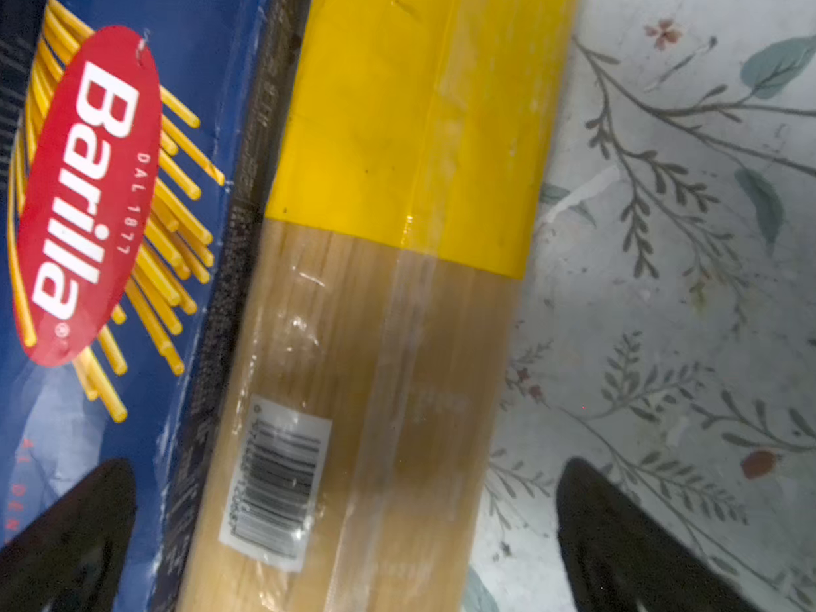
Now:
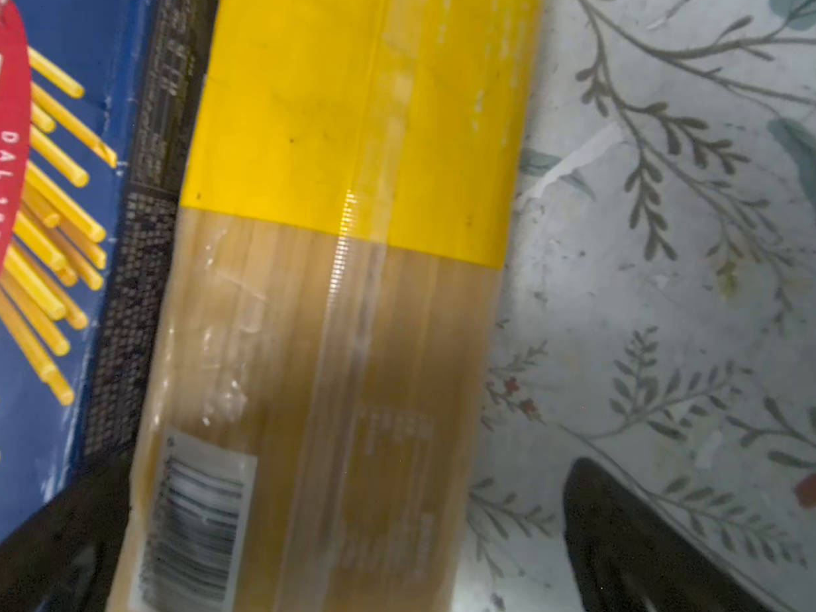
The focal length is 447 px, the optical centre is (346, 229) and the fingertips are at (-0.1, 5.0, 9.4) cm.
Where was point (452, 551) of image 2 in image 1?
[474, 504]
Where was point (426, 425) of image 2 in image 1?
[460, 401]
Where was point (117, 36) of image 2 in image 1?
[226, 78]
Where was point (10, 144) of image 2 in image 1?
[143, 163]
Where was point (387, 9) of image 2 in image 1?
[444, 70]
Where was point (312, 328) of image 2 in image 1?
[376, 320]
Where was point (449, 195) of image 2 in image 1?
[486, 221]
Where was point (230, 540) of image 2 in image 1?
[307, 485]
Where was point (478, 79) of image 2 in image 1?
[513, 129]
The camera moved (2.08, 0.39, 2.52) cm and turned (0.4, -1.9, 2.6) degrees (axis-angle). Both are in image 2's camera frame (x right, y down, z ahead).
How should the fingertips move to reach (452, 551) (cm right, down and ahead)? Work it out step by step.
In image 1: (474, 504)
Lens distortion: small
Corrected for the turn = (474, 504) rotated by (-0.4, 1.9, -2.6) degrees = (503, 505)
Shift in x = 503 − 452 = 51 px
Pixels from centre = 503 − 346 = 157 px
Depth = (focal length × move right − pixels from centre × move ahead) ÷ shift = (447 × 2.08 − 157 × 2.52) ÷ 51 = (929.76 − 395.64) ÷ 51 = 534.12 ÷ 51 = 10.5 cm
Right of the camera ≈ 2.5 cm
Down from the camera ≈ 7.1 cm
From the fingertips = (right, down, depth) − fingertips = (2.5, 7.1, 10.5) − (-0.1, 5.0, 9.4) = (2.6, 2.1, 1.1) cm
If I closed now, would that point be between the fingertips? no
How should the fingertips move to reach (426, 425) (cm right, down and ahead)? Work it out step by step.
In image 1: (460, 401)
Lens distortion: small
Corrected for the turn = (460, 401) rotated by (-0.4, 1.9, -2.6) degrees = (484, 400)
Shift in x = 484 − 426 = 58 px
Pixels from centre = 484 − 346 = 138 px
Depth = (focal length × move right − pixels from centre × move ahead) ÷ shift = (447 × 2.08 − 138 × 2.52) ÷ 58 = (929.76 − 347.76) ÷ 58 = 582 ÷ 58 = 10.0 cm
Right of the camera ≈ 1.8 cm
Down from the camera ≈ 4.1 cm
From the fingertips = (right, down, depth) − fingertips = (1.8, 4.1, 10.0) − (-0.1, 5.0, 9.4) = (1.9, -0.9, 0.6) cm
If I closed now, would that point be between the fingertips? maybe
